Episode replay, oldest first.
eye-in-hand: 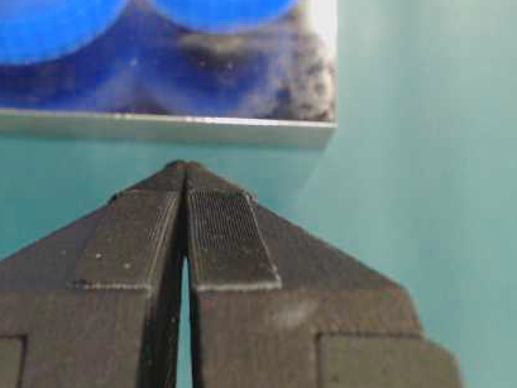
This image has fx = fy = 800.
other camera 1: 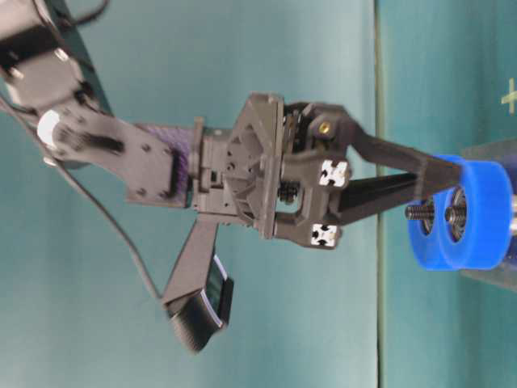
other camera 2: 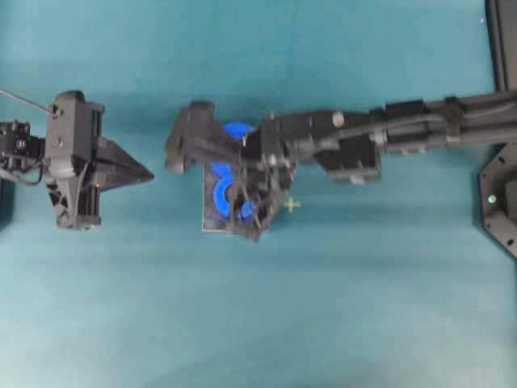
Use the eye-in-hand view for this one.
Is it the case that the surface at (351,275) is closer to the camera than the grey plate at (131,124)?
Yes.
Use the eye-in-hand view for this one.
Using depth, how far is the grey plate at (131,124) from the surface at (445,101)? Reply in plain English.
The surface at (445,101) lies at a distance from the grey plate at (131,124) of about 12.1 cm.
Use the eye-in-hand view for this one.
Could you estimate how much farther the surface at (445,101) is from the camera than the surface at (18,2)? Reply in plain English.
The distance from the camera to the surface at (445,101) exceeds that to the surface at (18,2) by 7.0 cm.
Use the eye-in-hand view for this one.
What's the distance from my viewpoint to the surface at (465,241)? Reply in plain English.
From where the picture was taken, the surface at (465,241) is about 29.6 cm away.
